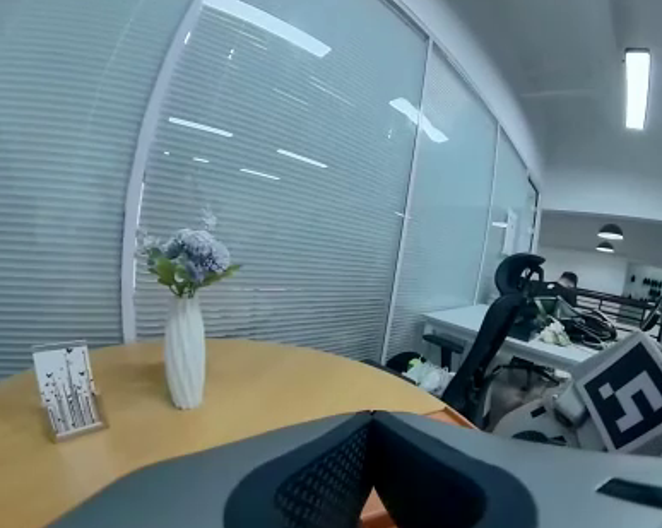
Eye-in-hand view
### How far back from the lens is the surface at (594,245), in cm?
308.4 cm.

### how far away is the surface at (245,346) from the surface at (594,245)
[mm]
5345 mm.

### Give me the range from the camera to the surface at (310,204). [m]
0.999 m.

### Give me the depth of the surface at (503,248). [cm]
231.0 cm.

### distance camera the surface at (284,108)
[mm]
876 mm.

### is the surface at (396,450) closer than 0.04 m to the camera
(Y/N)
N.

